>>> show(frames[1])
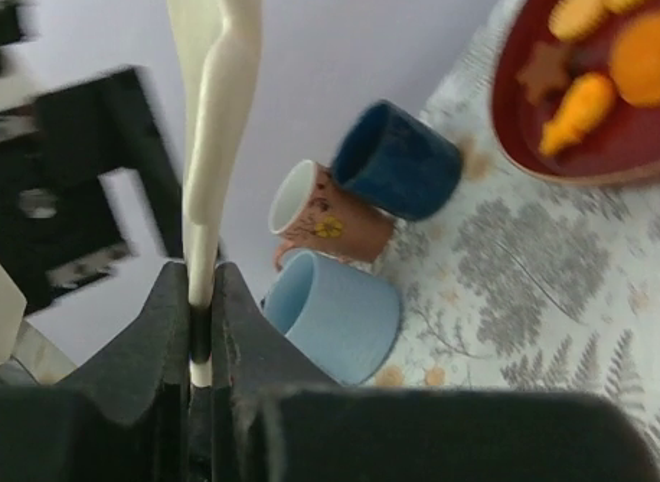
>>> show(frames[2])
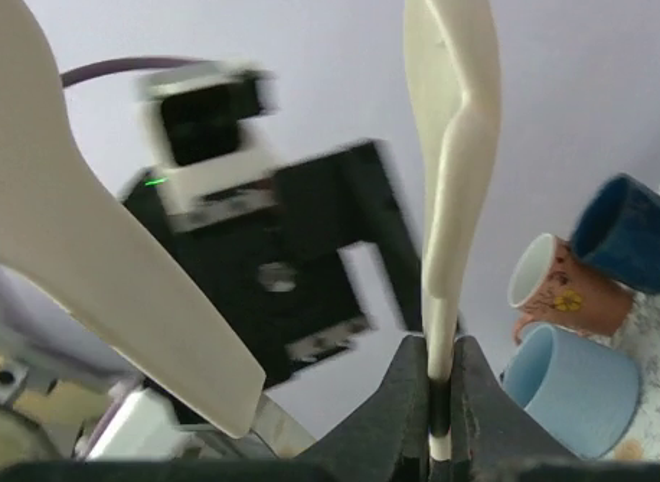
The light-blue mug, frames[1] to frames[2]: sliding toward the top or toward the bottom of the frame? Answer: Toward the bottom
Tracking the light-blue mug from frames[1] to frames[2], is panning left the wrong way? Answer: Yes
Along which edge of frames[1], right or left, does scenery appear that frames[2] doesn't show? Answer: Right
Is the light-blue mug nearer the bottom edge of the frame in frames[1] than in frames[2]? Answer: No
